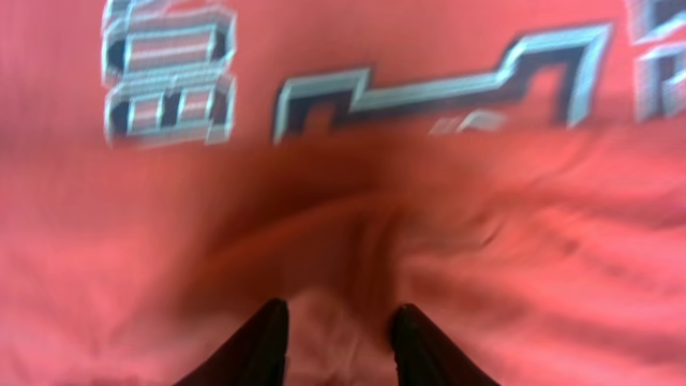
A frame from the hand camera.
In the gripper's own coordinates, how far up or down is the fabric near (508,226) from its approach axis (cm)? up: 0.8
How far does the fabric sit to either side of the jaws (cm)? right: 5.9
how far forward must the claw go to be level with the fabric
Measure in cm. 3.5
